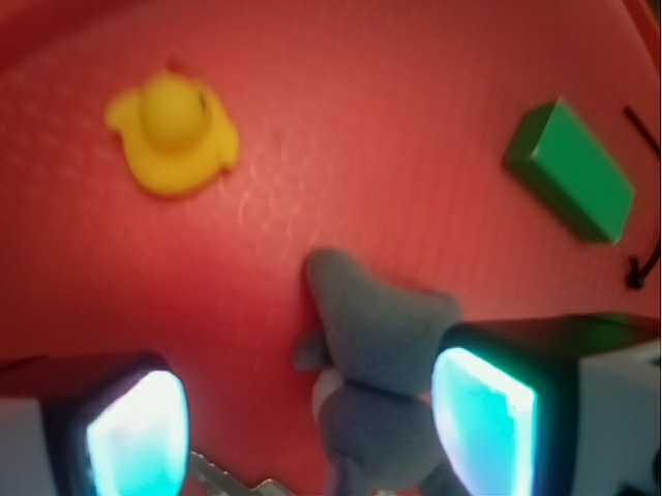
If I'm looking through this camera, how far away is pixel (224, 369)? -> 10.7cm
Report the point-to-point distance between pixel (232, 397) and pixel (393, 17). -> 14.3cm
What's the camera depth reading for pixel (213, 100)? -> 9.1cm
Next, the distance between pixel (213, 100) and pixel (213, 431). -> 10.0cm
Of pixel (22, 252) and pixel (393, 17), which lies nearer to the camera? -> Pixel (22, 252)
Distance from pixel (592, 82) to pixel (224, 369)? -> 20.4cm
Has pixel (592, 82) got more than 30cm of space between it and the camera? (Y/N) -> N
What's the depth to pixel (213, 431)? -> 10.7cm
